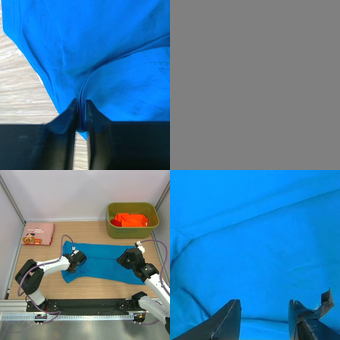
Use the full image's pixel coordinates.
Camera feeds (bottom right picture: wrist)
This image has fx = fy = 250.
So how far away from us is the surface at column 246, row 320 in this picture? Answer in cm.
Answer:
Roughly 33.5 centimeters.
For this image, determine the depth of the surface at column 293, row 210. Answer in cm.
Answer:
It's roughly 29.4 centimeters from the lens.
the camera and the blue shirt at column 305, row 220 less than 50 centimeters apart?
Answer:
yes
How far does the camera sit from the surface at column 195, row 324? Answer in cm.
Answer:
The depth is 37.5 centimeters.
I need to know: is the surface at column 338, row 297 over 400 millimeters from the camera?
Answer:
no
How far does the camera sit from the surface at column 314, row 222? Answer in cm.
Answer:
28.0 centimeters from the camera.
